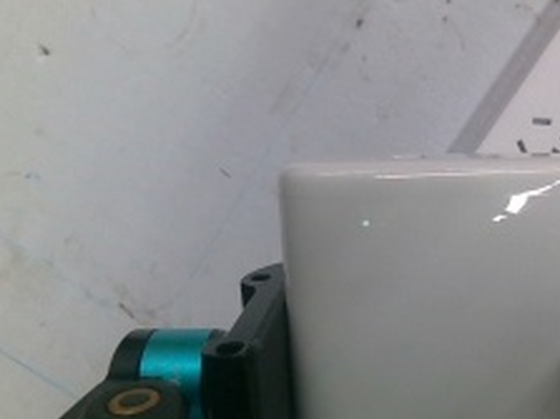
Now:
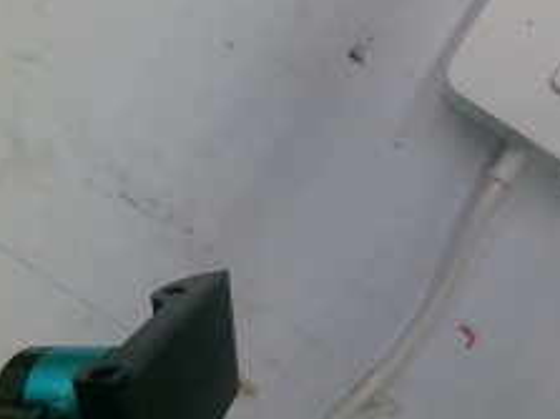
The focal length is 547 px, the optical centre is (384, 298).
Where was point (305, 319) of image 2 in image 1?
out of view
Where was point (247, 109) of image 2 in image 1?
[241, 232]
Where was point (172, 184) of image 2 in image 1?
[168, 297]
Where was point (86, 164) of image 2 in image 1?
[85, 276]
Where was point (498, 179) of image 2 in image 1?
hidden
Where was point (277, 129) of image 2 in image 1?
[270, 251]
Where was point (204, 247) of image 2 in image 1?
hidden
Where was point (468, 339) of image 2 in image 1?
out of view
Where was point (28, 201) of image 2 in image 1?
[27, 309]
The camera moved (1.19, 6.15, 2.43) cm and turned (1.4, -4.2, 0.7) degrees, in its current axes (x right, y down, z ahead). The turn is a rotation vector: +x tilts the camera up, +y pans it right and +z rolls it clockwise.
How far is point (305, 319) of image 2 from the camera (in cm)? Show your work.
Same point in image 1: out of view, so can't triangulate
Depth ≈ 25.9 cm
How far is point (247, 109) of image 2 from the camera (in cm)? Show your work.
Same point in image 1: (241, 232)
Lens distortion: small
Corrected for the turn = (241, 232) rotated by (-1.4, 4.2, -0.7) degrees = (283, 248)
Disparity in y = 248 − 109 = 139 px
Pixels from centre = 248 − 298 = -50 px
Depth = (focal length × move down − pixels from centre × move ahead) / disparity = (547 × 6.15 − (-50) × 2.43) / 139 = (3364.05 − (-121.5)) / 139 = 3485.55 / 139 = 25.1 cm
